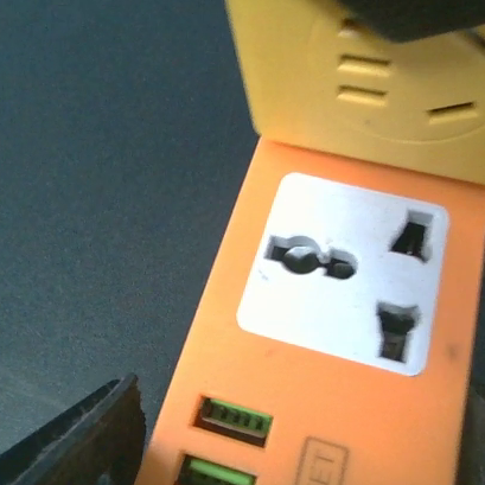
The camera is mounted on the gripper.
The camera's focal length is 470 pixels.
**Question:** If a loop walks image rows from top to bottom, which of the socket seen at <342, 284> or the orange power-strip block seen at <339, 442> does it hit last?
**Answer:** the orange power-strip block

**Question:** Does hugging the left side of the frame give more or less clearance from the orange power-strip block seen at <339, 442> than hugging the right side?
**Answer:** more

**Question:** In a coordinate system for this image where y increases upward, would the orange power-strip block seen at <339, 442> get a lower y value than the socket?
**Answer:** yes

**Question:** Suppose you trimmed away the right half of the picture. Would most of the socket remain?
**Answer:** no

